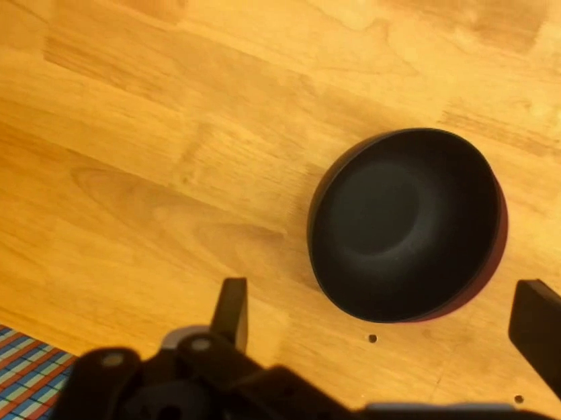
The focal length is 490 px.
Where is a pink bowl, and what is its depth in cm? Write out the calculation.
Location: (490, 265)
Endpoints: (307, 243), (506, 209)
Size in the image = √((506 - 307)² + (243 - 209)²) = 202 px
Actual size ≈ 17.4 cm
Depth = focal length × actual size / size in the image = 490 × 17.4 / 202 = 42.2 cm
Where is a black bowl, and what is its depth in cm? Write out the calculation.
Location: (392, 221)
Endpoints: (400, 130), (413, 321)
Size in the image = √((413 - 400)² + (321 - 130)²) = 191 px
Actual size ≈ 17.0 cm
Depth = focal length × actual size / size in the image = 490 × 17.0 / 191 = 43.6 cm
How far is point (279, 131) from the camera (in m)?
0.490
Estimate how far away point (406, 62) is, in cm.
46.3
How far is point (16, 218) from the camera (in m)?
0.541
